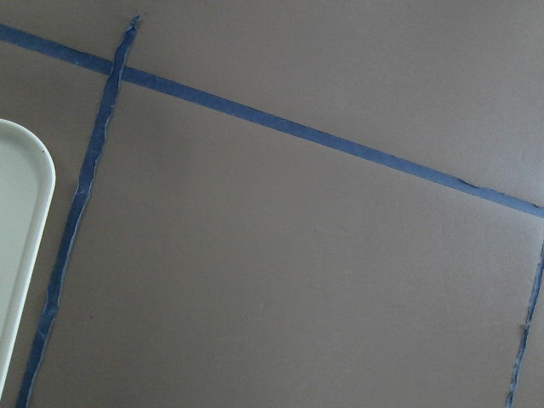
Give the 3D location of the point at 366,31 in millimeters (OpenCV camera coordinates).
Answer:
(75, -139, 315)

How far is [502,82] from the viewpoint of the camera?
35.5cm

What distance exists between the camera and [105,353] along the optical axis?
268mm

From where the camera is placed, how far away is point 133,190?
270 mm

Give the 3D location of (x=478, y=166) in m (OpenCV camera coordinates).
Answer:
(0.183, -0.036, 0.350)

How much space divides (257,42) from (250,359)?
0.774 feet

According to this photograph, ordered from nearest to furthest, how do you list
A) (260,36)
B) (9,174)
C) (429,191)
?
(9,174) < (260,36) < (429,191)

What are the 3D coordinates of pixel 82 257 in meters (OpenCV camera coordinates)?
(-0.126, 0.034, 0.262)

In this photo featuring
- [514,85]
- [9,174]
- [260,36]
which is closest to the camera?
[9,174]

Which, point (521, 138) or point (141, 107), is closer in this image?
point (141, 107)

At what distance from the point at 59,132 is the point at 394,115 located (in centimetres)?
25.0

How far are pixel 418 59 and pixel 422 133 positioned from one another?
0.199ft

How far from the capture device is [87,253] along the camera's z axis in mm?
263

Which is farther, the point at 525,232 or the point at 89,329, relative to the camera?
the point at 525,232

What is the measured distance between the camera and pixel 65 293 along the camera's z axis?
0.26m

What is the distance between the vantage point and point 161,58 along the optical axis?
272mm

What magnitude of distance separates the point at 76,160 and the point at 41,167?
2.1cm

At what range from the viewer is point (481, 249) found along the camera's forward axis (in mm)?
354

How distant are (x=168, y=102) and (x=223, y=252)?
0.371ft

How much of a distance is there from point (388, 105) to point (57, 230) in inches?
10.36

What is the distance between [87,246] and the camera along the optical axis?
263 millimetres

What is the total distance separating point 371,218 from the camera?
32.2cm

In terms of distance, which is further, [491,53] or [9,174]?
[491,53]
